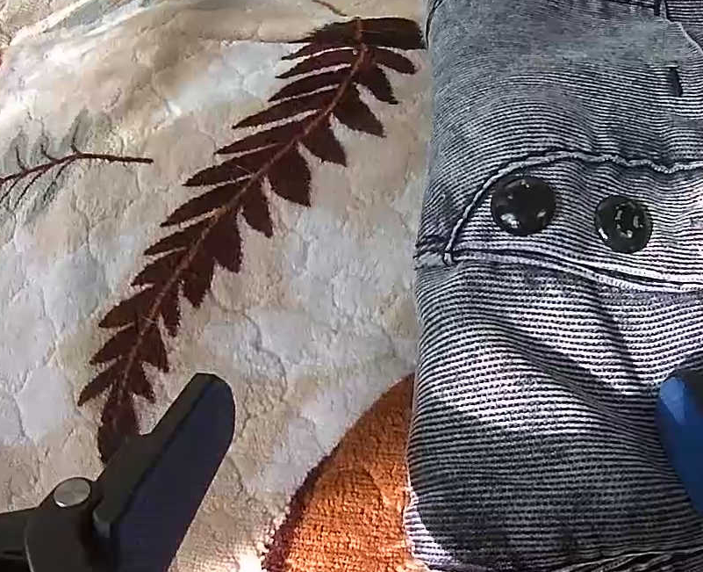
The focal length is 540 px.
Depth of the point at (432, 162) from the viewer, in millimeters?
135 mm
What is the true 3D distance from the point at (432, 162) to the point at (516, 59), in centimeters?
4.0 cm
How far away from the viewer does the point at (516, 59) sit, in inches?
5.3 in
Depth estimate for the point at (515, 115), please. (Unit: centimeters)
12.3 cm
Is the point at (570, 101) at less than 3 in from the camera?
no
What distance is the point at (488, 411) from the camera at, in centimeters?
10.0 cm
